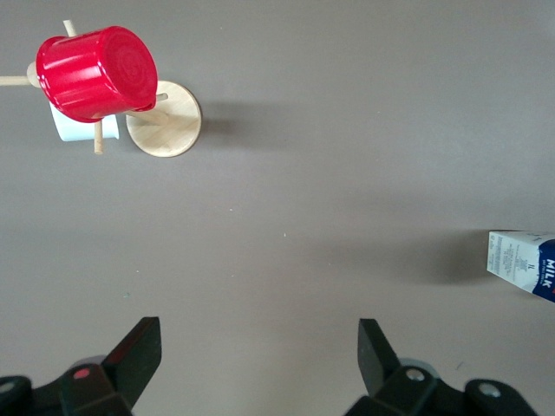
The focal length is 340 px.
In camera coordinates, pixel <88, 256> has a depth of 60.5 centimeters.
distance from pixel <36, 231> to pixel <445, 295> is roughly 74.3 centimeters
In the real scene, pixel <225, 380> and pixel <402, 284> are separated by 37.3 centimeters, point to point.
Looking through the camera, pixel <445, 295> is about 59.8 centimeters away.
